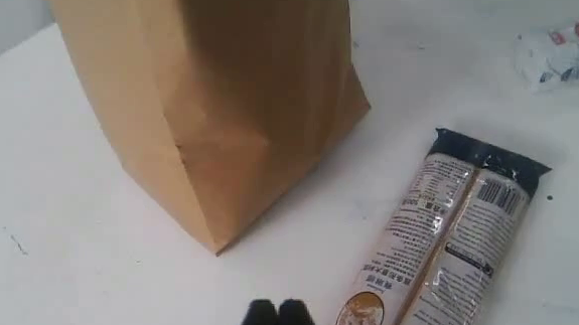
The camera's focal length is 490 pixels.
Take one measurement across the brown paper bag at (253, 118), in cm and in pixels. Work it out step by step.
Actual size ≈ 22.9 cm
Opposite edges: (99, 118), (359, 118)
Size in pixels = 359 - 99 = 260 px
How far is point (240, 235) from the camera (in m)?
0.443
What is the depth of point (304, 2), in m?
0.293
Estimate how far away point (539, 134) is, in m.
0.463
